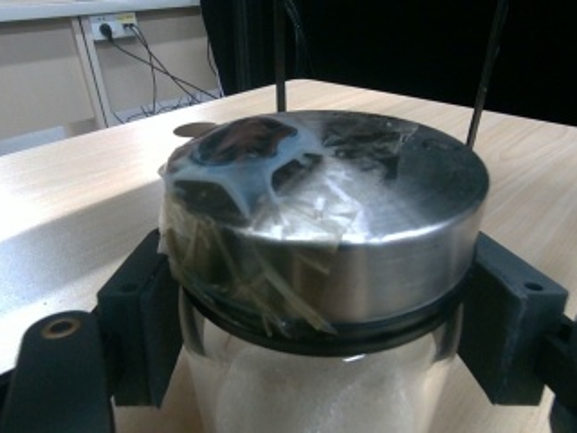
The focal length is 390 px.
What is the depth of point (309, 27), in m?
1.32
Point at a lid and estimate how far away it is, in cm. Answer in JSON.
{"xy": [323, 201], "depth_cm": 6.3}
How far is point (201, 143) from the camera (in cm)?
8.3
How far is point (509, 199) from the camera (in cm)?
29.4
